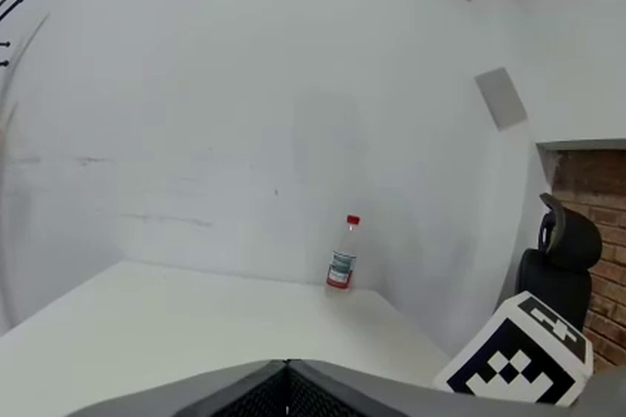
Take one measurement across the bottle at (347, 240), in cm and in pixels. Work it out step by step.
True size ≈ 19.5 cm
Edges: (336, 286), (354, 216)
Size in the image = √((354 − 336)² + (286 − 216)²) = 72 px
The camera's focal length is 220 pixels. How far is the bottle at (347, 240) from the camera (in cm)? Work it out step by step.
Distance from the camera = focal length × true size ÷ size in the image = 220 × 19.5 ÷ 72 = 59.6 cm
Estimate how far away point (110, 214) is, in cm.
58.8
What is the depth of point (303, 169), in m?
0.631
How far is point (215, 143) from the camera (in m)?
0.589
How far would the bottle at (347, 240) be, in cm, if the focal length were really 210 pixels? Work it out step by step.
Distance from the camera = focal length × true size ÷ size in the image = 210 × 19.5 ÷ 72 = 56.9 cm
